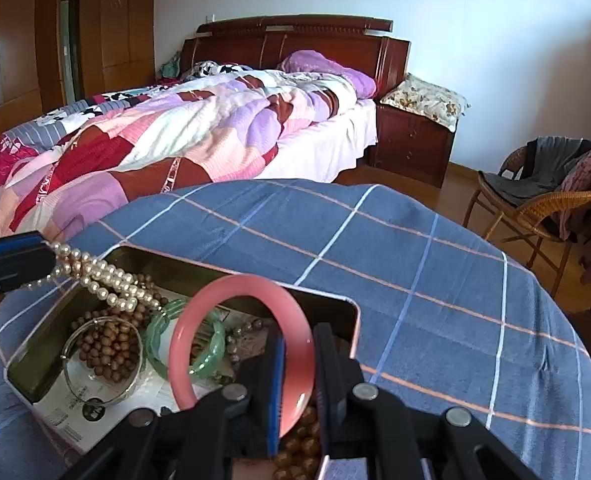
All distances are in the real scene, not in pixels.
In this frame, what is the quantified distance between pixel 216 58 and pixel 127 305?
9.031ft

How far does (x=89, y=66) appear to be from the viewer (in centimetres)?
212.3

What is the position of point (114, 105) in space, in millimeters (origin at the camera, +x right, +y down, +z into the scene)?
(-803, -612, 1099)

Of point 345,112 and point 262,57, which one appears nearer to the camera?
point 345,112

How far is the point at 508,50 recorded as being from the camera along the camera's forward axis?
1.398 metres

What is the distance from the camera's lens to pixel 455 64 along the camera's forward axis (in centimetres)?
166.1

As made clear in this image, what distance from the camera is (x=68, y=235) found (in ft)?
1.501

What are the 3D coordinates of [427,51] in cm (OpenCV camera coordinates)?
(92.2, -134.7, 170.9)

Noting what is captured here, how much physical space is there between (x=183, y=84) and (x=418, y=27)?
1.651 metres

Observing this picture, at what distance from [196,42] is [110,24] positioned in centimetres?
102.2

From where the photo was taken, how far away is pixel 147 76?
2823 millimetres

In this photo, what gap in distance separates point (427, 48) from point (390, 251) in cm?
213.5

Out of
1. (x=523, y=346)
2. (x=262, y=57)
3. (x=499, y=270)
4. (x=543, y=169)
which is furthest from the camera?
(x=262, y=57)

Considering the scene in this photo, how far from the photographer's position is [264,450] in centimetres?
6.0

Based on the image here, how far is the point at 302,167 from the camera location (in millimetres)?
1093

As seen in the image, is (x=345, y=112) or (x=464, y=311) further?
(x=345, y=112)

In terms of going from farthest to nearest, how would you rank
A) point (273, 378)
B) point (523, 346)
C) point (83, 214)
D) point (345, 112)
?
point (345, 112), point (83, 214), point (523, 346), point (273, 378)

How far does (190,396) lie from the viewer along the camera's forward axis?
0.124 metres

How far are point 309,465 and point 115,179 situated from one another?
57.7 centimetres

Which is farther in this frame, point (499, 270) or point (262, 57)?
point (262, 57)

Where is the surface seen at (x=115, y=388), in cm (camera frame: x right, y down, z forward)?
(-12.2, 9.9, 16.3)

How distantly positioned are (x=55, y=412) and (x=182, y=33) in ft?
11.264

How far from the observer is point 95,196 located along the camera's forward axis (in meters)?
0.477
